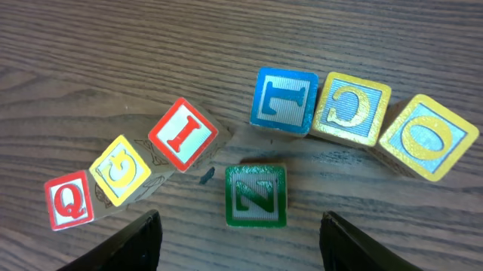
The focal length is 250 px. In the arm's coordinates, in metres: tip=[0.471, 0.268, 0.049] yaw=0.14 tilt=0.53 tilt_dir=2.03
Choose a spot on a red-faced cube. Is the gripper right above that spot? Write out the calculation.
Red-faced cube: at (189, 135)
Going straight down, the gripper lands at: (247, 209)
Gap right in the image ≈ -0.031 m
Gap up in the image ≈ 0.036 m
Image right, in the arm's axes = (cos(yaw), sin(yaw)) = (cos(0.14), sin(0.14)) = (0.990, 0.140)
Image up, in the arm's axes = (-sin(yaw), cos(yaw)) = (-0.140, 0.990)
Move = gap right × image right + gap up × image up = -0.031 × (0.990, 0.140) + 0.036 × (-0.140, 0.990) = (-0.036, 0.031) m
Goal = tip + move = (0.471, 0.268) + (-0.036, 0.031) = (0.435, 0.299) m
Length of the move = √((-0.036)² + 0.031²) = 0.048 m
Lined up (within 0.02 m)? 0.048 ≥ 0.02, so no
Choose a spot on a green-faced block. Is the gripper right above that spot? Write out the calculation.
Green-faced block: at (255, 193)
Going straight down, the gripper lands at: (247, 209)
Gap right in the image ≈ 0.003 m
Gap up in the image ≈ 0.008 m
Image right, in the arm's axes = (cos(yaw), sin(yaw)) = (cos(0.14), sin(0.14)) = (0.990, 0.140)
Image up, in the arm's axes = (-sin(yaw), cos(yaw)) = (-0.140, 0.990)
Move = gap right × image right + gap up × image up = 0.003 × (0.990, 0.140) + 0.008 × (-0.140, 0.990) = (0.002, 0.008) m
Goal = tip + move = (0.471, 0.268) + (0.002, 0.008) = (0.473, 0.276) m
Length of the move = √(0.002² + 0.008²) = 0.008 m
Lined up (within 0.02 m)? 0.008 < 0.02, so yes
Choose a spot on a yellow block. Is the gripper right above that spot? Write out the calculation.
Yellow block: at (355, 97)
Going straight down, the gripper lands at: (247, 209)
Gap right in the image ≈ 0.049 m
Gap up in the image ≈ 0.054 m
Image right, in the arm's axes = (cos(yaw), sin(yaw)) = (cos(0.14), sin(0.14)) = (0.990, 0.140)
Image up, in the arm's axes = (-sin(yaw), cos(yaw)) = (-0.140, 0.990)
Move = gap right × image right + gap up × image up = 0.049 × (0.990, 0.140) + 0.054 × (-0.140, 0.990) = (0.041, 0.060) m
Goal = tip + move = (0.471, 0.268) + (0.041, 0.060) = (0.512, 0.328) m
Length of the move = √(0.041² + 0.060²) = 0.073 m
Lined up (within 0.02 m)? 0.073 ≥ 0.02, so no
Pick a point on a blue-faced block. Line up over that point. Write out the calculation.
Blue-faced block: at (285, 90)
Going straight down, the gripper lands at: (247, 209)
Gap right in the image ≈ 0.018 m
Gap up in the image ≈ 0.057 m
Image right, in the arm's axes = (cos(yaw), sin(yaw)) = (cos(0.14), sin(0.14)) = (0.990, 0.140)
Image up, in the arm's axes = (-sin(yaw), cos(yaw)) = (-0.140, 0.990)
Move = gap right × image right + gap up × image up = 0.018 × (0.990, 0.140) + 0.057 × (-0.140, 0.990) = (0.010, 0.059) m
Goal = tip + move = (0.471, 0.268) + (0.010, 0.059) = (0.481, 0.327) m
Length of the move = √(0.010² + 0.059²) = 0.060 m
Lined up to begin with (within 0.02 m)? 0.060 ≥ 0.02, so no
